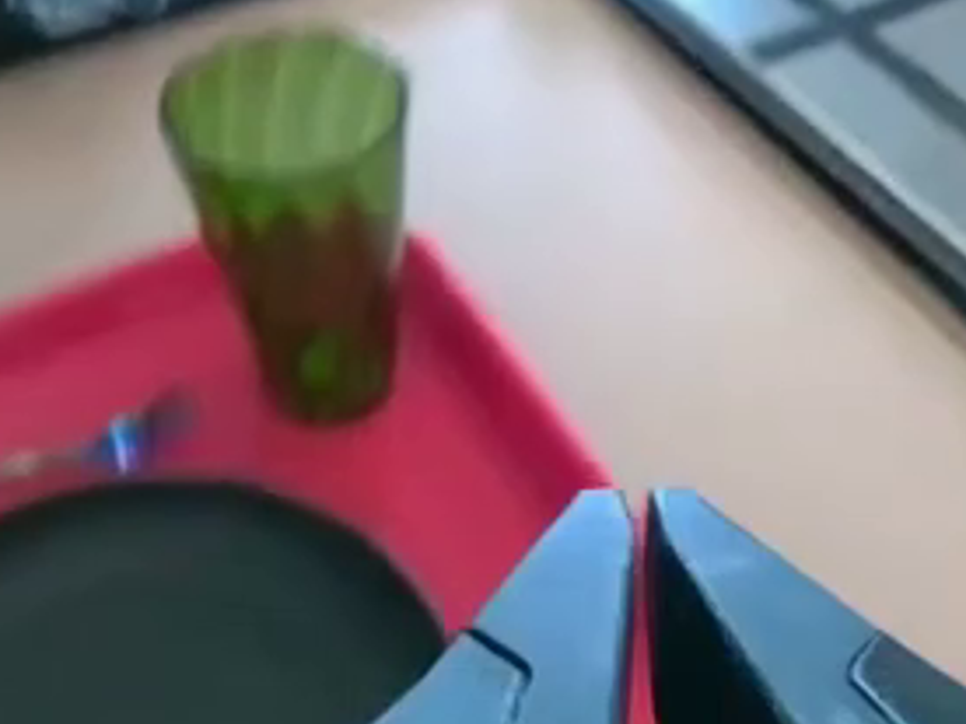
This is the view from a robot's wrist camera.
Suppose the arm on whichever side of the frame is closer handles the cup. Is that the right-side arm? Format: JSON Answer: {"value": "no"}
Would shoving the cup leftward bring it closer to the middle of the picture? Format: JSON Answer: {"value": "no"}
